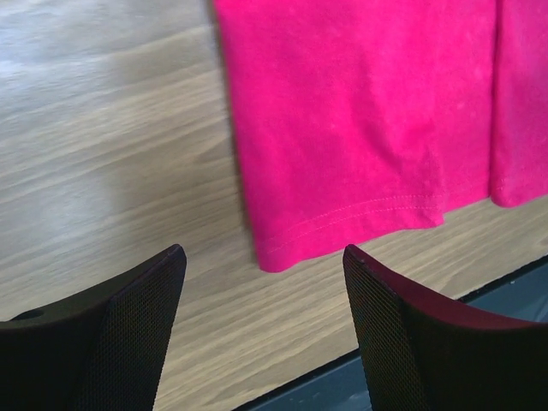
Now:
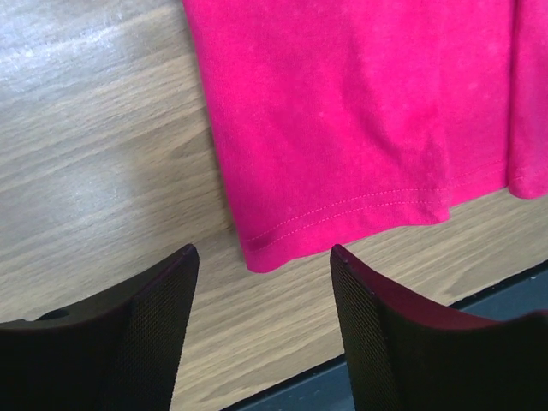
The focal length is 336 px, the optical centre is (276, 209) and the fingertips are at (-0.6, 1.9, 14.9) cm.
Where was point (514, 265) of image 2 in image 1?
[495, 270]
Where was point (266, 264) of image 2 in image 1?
[279, 264]
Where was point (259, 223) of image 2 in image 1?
[274, 225]
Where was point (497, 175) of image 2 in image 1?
[481, 185]
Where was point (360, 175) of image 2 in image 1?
[364, 183]
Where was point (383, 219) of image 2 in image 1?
[384, 223]
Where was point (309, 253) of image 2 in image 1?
[318, 254]
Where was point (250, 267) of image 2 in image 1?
[264, 268]
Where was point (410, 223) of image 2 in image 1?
[409, 227]
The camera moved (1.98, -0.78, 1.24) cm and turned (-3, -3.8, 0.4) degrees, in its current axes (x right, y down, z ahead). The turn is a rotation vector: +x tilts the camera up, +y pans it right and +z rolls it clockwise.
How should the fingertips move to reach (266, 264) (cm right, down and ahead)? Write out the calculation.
In image 1: (279, 264)
Lens distortion: small
Corrected for the turn = (279, 264) rotated by (3, 3.8, -0.4) degrees = (302, 246)
Shift in x = 302 - 266 = 36 px
Pixels from centre = 302 - 276 = 26 px
Depth = (focal length × move right - pixels from centre × move ahead) / shift = (336 × 1.98 - 26 × 1.24) / 36 = (665.28 - 32.24) / 36 = 633.04 / 36 = 17.6 cm
Right of the camera = (x - centre x) × depth / focal length = (266 - 276) × 17.6 / 336 = -0.5 cm
Down from the camera = (y - centre y) × depth / focal length = (264 - 209) × 17.6 / 336 = 2.9 cm
Offset = (right, down, depth) - fingertips = (-0.5, 2.9, 17.6) - (-0.6, 1.9, 14.9) = (0.1, 1.0, 2.7) cm
Between the fingers? no
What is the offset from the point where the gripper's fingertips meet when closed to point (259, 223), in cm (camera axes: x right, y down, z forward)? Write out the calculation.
In image 1: (274, 225)
Lens distortion: small
Corrected for the turn = (274, 225) rotated by (3, 3.8, -0.4) degrees = (296, 207)
Shift in x = 296 - 259 = 37 px
Pixels from centre = 296 - 276 = 20 px
Depth = (focal length × move right - pixels from centre × move ahead) / shift = (336 × 1.98 - 20 × 1.24) / 37 = (665.28 - 24.8) / 37 = 640.48 / 37 = 17.3 cm
Right of the camera = (x - centre x) × depth / focal length = (259 - 276) × 17.3 / 336 = -0.9 cm
Down from the camera = (y - centre y) × depth / focal length = (223 - 209) × 17.3 / 336 = 0.7 cm
Offset = (right, down, depth) - fingertips = (-0.9, 0.7, 17.3) - (-0.6, 1.9, 14.9) = (-0.3, -1.2, 2.4) cm
Between the fingers? no
